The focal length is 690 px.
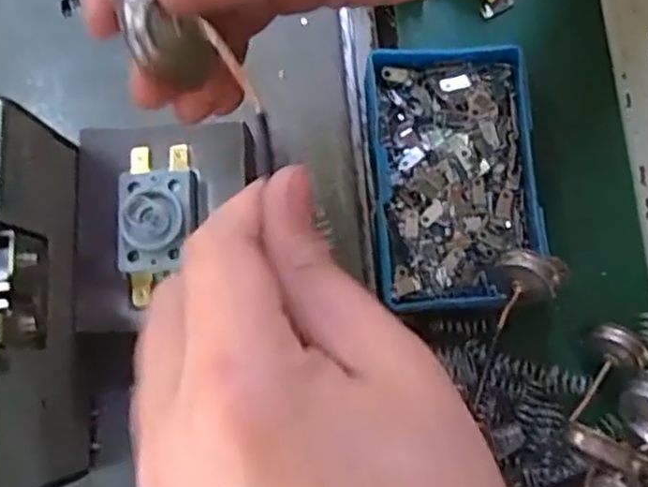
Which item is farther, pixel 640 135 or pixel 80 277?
pixel 640 135

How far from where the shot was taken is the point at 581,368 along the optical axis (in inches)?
11.65

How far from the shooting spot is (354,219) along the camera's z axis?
11.50 inches

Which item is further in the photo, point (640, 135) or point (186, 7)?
point (640, 135)

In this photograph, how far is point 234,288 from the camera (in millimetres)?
152

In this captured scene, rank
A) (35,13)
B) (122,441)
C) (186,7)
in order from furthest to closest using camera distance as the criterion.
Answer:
(35,13), (122,441), (186,7)

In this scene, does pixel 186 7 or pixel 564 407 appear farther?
pixel 564 407

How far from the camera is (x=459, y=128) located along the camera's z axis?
1.026ft

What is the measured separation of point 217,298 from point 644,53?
0.266 metres

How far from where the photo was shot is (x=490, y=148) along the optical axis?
31.1 cm

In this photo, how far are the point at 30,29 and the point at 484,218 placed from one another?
22.1cm

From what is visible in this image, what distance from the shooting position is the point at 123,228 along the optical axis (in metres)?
0.256

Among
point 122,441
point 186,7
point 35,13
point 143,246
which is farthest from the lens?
point 35,13

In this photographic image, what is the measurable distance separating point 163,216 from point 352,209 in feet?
0.262

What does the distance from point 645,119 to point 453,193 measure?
98 mm

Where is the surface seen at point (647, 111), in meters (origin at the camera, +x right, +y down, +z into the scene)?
(0.151, -0.062, 0.318)

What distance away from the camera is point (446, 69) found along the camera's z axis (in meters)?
0.314

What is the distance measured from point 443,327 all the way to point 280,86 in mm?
126

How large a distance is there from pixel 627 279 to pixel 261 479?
0.751 ft

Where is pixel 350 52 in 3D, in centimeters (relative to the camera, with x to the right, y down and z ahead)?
(1.2, -8.3, 29.8)

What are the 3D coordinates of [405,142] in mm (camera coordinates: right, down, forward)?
(37, -46, 314)

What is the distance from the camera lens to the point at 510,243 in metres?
0.304

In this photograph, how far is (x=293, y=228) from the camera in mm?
171
